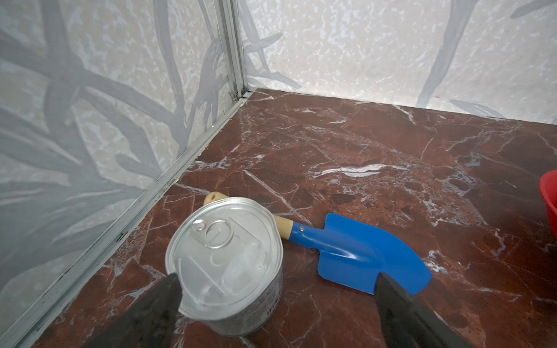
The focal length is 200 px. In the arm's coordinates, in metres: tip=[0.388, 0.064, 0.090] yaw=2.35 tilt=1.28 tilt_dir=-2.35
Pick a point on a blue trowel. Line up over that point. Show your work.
Blue trowel: pixel (360, 250)
Spot straight below the gripper: (280, 326)
Error right in the picture ≈ 0.075 m
Error up in the picture ≈ 0.051 m
Picture right, in the arm's axes = (cos(yaw), sin(yaw)) = (cos(2.35), sin(2.35)) = (-0.703, 0.711)
Picture up, in the arm's axes = (-sin(yaw), cos(yaw)) = (-0.711, -0.703)
Move = error right × picture right + error up × picture up = 0.075 × (-0.703, 0.711) + 0.051 × (-0.711, -0.703) = (-0.089, 0.017) m
Target = tip + move = (0.388, 0.064) + (-0.089, 0.017) = (0.299, 0.081) m
Length of the move = √((-0.089)² + 0.017²) = 0.091 m
Lined up already (within 0.02 m)? 0.091 ≥ 0.02, so no
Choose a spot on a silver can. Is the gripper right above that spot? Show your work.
Silver can: pixel (223, 256)
Spot straight below the gripper: (280, 326)
Error right in the picture ≈ -0.036 m
Error up in the picture ≈ 0.025 m
Picture right, in the arm's axes = (cos(yaw), sin(yaw)) = (cos(2.35), sin(2.35)) = (-0.703, 0.711)
Picture up, in the arm's axes = (-sin(yaw), cos(yaw)) = (-0.711, -0.703)
Move = error right × picture right + error up × picture up = -0.036 × (-0.703, 0.711) + 0.025 × (-0.711, -0.703) = (0.008, -0.043) m
Target = tip + move = (0.388, 0.064) + (0.008, -0.043) = (0.396, 0.021) m
Length of the move = √(0.008² + (-0.043)²) = 0.044 m
Lined up (within 0.02 m)? 0.044 ≥ 0.02, so no
